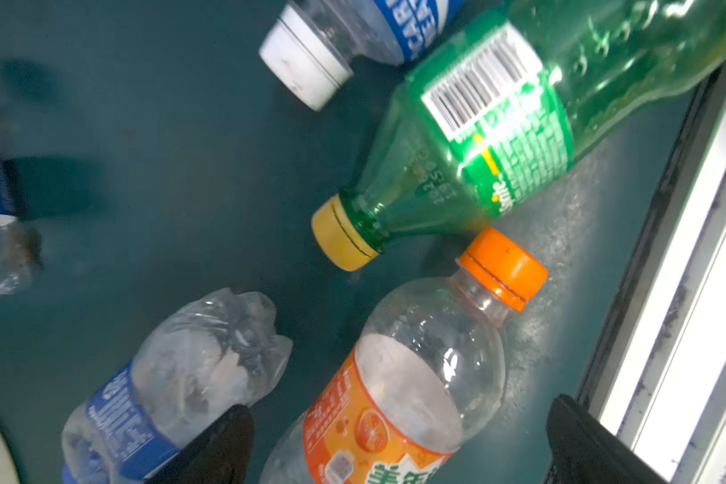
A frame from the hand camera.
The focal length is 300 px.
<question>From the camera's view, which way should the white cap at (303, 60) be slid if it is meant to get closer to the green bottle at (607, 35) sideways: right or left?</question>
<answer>right</answer>
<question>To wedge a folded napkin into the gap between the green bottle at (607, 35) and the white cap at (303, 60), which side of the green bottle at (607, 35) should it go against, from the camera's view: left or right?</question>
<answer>left</answer>
